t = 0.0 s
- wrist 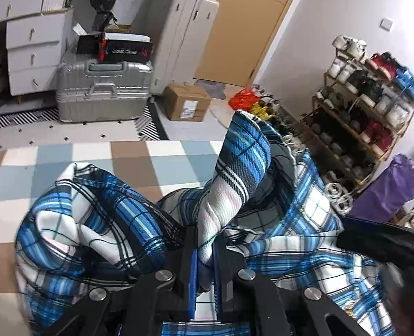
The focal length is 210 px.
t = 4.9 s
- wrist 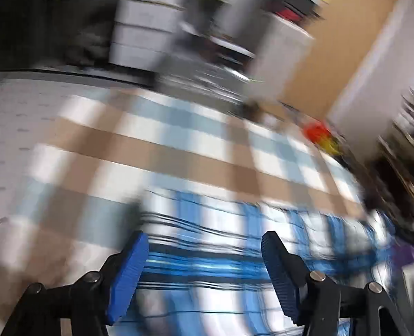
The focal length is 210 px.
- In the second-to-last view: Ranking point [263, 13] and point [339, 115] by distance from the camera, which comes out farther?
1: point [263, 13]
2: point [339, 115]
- 1
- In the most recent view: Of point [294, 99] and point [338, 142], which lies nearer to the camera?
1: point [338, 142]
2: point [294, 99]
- 1
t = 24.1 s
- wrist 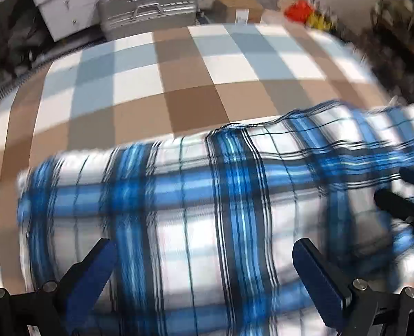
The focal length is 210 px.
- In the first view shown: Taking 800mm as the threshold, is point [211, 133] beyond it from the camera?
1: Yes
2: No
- 1
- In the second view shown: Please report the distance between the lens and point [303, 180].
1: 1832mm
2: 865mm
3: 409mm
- 3
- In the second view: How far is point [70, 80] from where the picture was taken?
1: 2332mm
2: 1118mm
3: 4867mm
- 2
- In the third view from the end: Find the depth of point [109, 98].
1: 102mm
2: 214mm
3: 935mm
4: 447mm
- 3
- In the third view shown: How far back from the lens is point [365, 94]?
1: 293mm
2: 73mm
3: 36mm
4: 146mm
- 1
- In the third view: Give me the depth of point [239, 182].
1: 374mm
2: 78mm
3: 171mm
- 3
